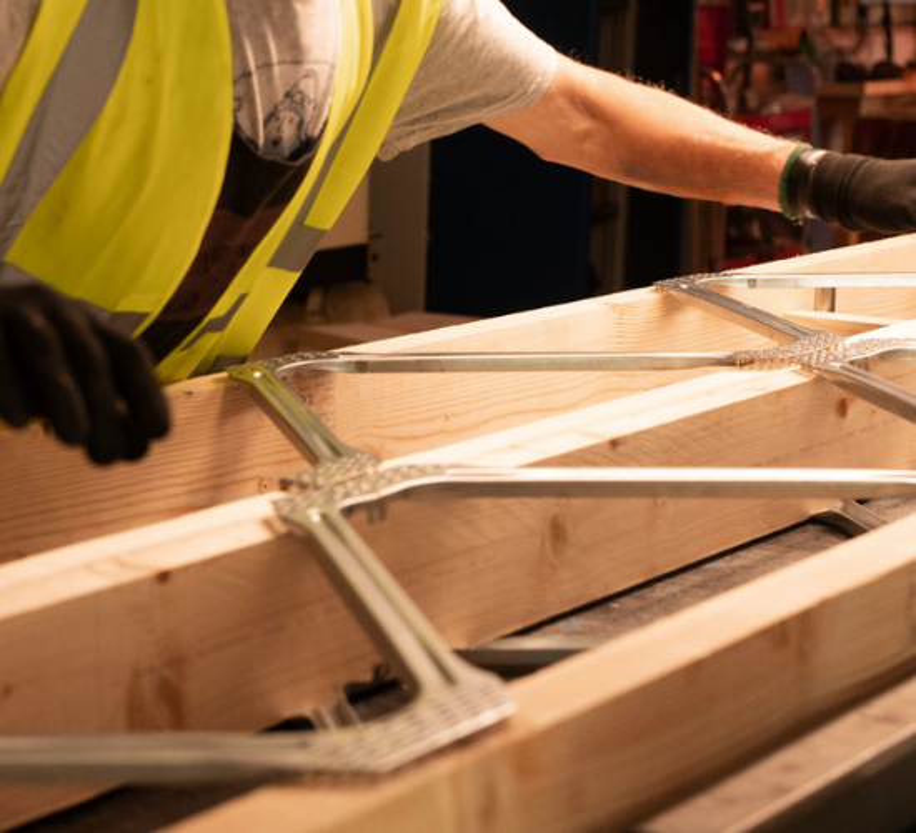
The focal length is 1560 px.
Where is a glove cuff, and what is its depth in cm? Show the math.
Pixel: (798, 182)
Endpoints: (791, 219), (806, 145)
Size in the image = √((806 − 791)² + (219 − 145)²) = 76 px
Actual size ≈ 7.5 cm
Distance = focal length × actual size ÷ size in the image = 1560 × 7.5 ÷ 76 = 153.9 cm
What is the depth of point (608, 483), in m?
0.981
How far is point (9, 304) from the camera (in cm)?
96.5
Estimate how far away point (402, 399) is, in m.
1.257
